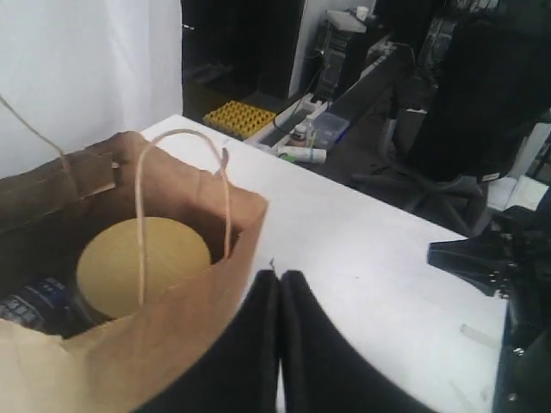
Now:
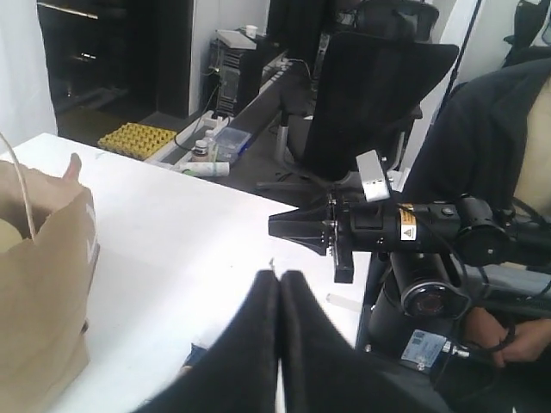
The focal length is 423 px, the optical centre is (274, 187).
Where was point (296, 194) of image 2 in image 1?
[393, 190]
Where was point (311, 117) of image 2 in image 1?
[422, 112]
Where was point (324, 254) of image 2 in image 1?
[490, 294]
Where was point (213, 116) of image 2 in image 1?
[312, 100]
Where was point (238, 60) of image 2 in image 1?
[346, 43]
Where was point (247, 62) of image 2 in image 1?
[354, 45]
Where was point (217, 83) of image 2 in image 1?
[320, 65]
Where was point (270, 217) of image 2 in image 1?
[432, 244]
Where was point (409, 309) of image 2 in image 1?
out of view
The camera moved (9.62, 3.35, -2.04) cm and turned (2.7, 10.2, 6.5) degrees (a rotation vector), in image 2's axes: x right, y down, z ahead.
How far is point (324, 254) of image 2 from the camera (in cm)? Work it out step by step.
Match in image 1: (490, 294)
Lens distortion: small
Without the rotation = (490, 294) rotated by (-2.7, -10.2, -6.5) degrees = (415, 287)
Shift in x = 415 - 324 = 91 px
Pixels from centre = 415 - 274 = 141 px
Depth = (focal length * move right - pixels from centre * move ahead) / shift = (423 * 9.62 - 141 * (-2.04)) / 91 = (4069.26 - (-287.64)) / 91 = 4356.9 / 91 = 47.9 cm
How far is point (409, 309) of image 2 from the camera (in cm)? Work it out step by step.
Match in image 1: out of view, so can't triangulate
Depth by eye ~ 46.5 cm
